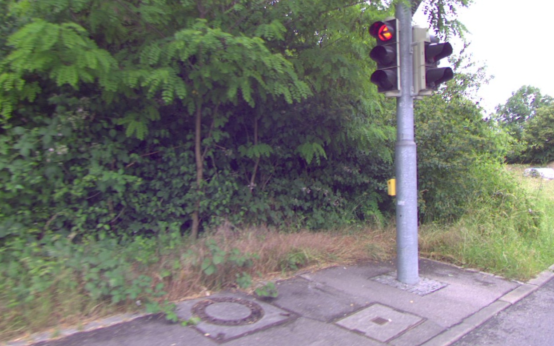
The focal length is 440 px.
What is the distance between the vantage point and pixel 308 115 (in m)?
7.58

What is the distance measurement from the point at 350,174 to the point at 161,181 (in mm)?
3371

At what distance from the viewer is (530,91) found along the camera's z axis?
56.4m

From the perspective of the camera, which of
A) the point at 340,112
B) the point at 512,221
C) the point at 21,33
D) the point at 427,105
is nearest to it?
the point at 21,33

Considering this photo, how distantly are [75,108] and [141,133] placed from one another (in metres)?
0.83

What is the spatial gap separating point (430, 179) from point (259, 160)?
3.16m

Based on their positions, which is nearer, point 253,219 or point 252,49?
point 252,49

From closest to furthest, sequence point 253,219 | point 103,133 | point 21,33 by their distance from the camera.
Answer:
point 21,33
point 103,133
point 253,219

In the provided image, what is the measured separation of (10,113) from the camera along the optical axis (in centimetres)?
464

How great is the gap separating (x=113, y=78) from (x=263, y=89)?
2143mm

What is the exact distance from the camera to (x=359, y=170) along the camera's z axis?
8.03 meters

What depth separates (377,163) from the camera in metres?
7.97

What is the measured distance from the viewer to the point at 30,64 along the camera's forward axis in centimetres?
447

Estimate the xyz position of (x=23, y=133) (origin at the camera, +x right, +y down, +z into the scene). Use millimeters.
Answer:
(-2754, -409, 4593)

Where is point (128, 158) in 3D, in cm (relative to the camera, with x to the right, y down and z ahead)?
(-197, -19, 569)

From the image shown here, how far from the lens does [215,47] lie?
15.7 feet

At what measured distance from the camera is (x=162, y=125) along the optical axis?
5.67 metres

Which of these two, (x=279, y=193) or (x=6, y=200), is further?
(x=279, y=193)

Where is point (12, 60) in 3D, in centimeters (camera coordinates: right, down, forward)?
(-257, -105, 407)

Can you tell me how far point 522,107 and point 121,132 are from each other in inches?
2329

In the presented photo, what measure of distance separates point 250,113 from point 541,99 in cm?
5865

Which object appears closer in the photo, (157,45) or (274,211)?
(157,45)

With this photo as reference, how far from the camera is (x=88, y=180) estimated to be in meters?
4.99
